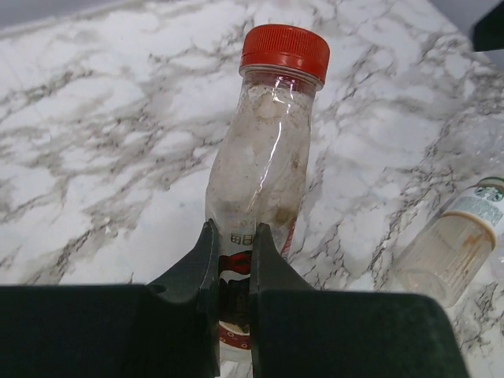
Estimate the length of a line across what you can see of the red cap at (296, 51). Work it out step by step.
Actual size ≈ 3.8 cm
Endpoints: (244, 42), (328, 58)
Size in the image = √((328 - 244)² + (58 - 42)²) = 86 px
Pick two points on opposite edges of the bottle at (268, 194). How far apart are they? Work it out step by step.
Actual size ≈ 4.3 cm
Endpoints: (209, 180), (300, 203)
Size in the image = √((300 - 209)² + (203 - 180)²) = 94 px
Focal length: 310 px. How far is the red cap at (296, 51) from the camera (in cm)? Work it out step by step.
Depth = focal length · actual size / size in the image = 310 · 3.8 / 86 = 13.7 cm
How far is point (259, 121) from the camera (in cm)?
12.9
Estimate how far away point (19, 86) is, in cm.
29.8
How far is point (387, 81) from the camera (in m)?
0.409
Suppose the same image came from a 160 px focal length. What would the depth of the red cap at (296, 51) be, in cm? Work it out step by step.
Depth = focal length · actual size / size in the image = 160 · 3.8 / 86 = 7.1 cm
